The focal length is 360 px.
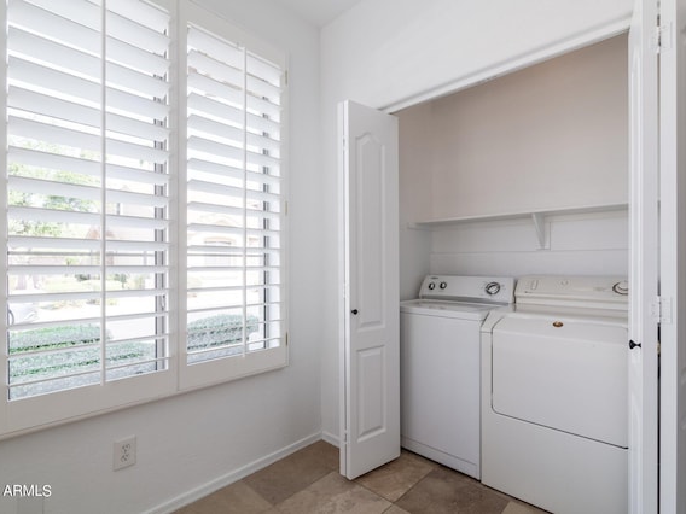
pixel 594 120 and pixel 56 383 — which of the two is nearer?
pixel 56 383

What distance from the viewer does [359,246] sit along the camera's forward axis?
207 cm

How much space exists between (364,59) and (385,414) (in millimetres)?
2215

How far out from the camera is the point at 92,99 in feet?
5.04

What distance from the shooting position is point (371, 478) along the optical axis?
2.02 metres

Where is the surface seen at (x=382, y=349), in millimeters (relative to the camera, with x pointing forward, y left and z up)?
(2178, -241, -563)

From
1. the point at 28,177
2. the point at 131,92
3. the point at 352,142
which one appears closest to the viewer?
the point at 28,177

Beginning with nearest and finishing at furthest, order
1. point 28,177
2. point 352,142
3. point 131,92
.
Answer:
point 28,177, point 131,92, point 352,142

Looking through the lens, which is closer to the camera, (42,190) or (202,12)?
(42,190)

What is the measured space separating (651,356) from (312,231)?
1902 mm

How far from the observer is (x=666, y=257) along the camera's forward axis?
0.97 meters

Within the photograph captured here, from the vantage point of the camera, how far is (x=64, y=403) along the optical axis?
1.46m

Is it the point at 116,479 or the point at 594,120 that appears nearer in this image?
the point at 116,479

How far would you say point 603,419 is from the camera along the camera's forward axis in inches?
61.1

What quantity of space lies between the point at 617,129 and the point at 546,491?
2.04 m

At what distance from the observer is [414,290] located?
278 centimetres

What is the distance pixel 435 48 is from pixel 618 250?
1.56 metres

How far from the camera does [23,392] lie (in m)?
1.42

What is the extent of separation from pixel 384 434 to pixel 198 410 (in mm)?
1076

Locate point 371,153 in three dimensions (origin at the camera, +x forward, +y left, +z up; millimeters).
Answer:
(2122, -170, 612)

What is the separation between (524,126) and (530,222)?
684 mm

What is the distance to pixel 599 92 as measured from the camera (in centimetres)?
215

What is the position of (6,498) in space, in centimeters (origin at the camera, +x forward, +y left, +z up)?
(136, 125, -90)
